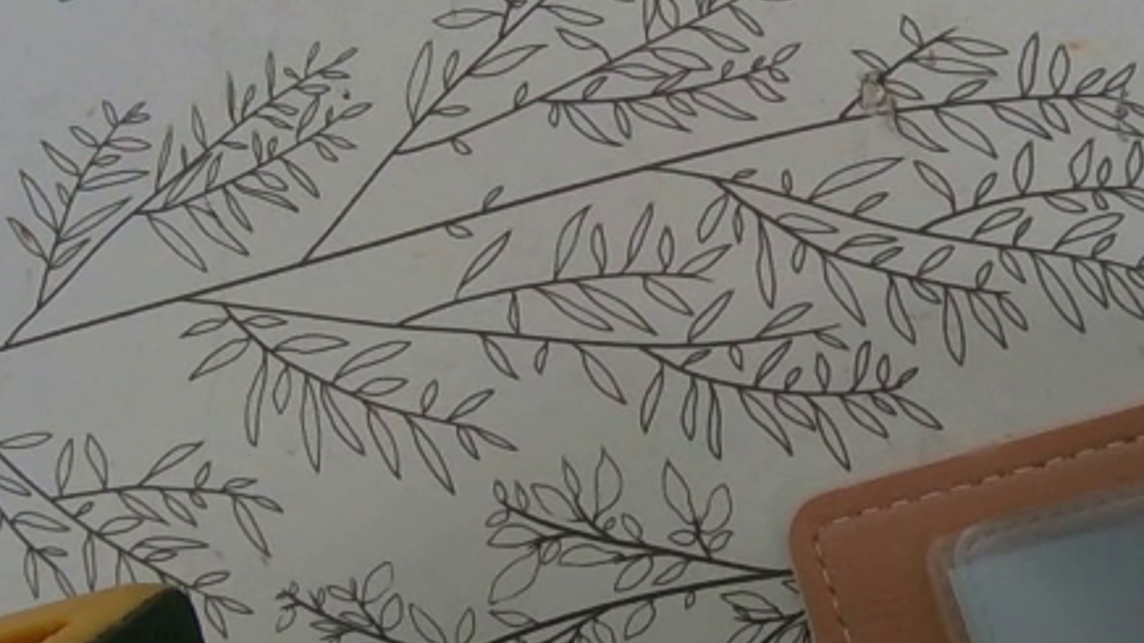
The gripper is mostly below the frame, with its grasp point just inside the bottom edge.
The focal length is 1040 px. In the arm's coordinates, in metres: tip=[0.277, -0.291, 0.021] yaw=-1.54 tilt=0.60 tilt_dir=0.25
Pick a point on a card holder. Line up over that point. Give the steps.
Card holder: at (888, 549)
Going straight down, the gripper lands at: (717, 602)
Offset right in the image ≈ 0.017 m
Offset up in the image ≈ 0.005 m
Image right, in the arm's axes = (cos(yaw), sin(yaw)) = (cos(-1.54), sin(-1.54)) = (0.031, -1.000)
Image up, in the arm's axes = (-sin(yaw), cos(yaw)) = (1.000, 0.031)
Move = offset right * image right + offset up * image up = 0.017 * (0.031, -1.000) + 0.005 * (1.000, 0.031) = (0.006, -0.017) m
Goal = tip + move = (0.277, -0.291) + (0.006, -0.017) = (0.283, -0.308) m
Distance to move = sqrt(0.006^2 + (-0.017)^2) = 0.018 m
Lined up to begin with (within 0.02 m)? 0.018 < 0.02, so yes
